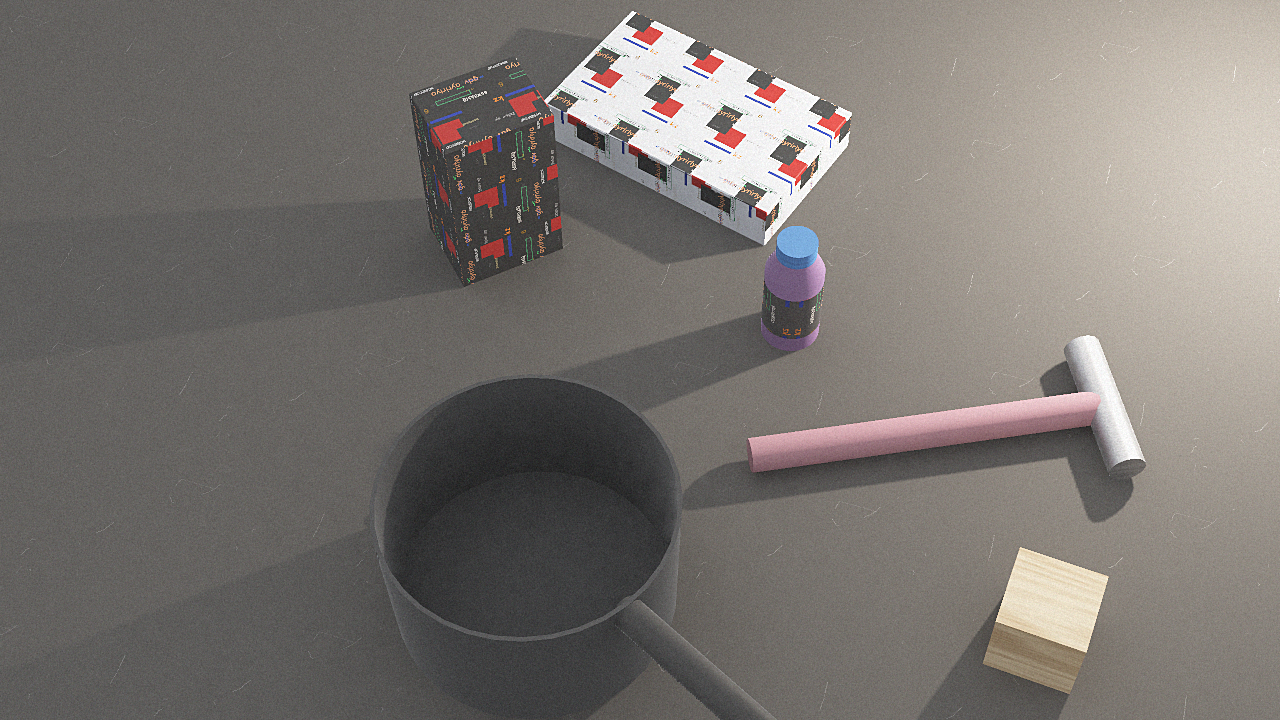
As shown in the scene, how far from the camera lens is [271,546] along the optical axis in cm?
127.8

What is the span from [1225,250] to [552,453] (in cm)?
56.0

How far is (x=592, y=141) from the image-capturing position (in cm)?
147.3

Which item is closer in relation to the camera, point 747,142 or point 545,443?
point 545,443

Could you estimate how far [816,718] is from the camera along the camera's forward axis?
3.925 feet

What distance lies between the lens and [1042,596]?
1.18 meters

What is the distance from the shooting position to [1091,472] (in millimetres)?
1307

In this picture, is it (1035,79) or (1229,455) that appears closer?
(1229,455)

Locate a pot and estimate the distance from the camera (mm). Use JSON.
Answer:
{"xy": [538, 550], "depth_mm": 1269}

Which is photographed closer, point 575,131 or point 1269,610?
point 1269,610

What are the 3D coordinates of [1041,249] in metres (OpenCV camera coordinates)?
(0.315, -0.087, 1.430)

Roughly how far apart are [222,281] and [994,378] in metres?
0.60

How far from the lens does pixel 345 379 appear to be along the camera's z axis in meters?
1.36

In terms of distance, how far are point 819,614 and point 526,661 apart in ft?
0.74

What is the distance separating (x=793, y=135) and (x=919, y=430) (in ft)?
0.93

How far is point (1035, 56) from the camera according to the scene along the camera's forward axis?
61.30 inches

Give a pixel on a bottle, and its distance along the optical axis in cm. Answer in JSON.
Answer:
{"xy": [793, 290], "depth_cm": 131.7}

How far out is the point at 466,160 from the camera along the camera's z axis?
4.287 ft

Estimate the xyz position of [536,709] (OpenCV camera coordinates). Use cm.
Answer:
(-6.7, 22.7, 118.6)
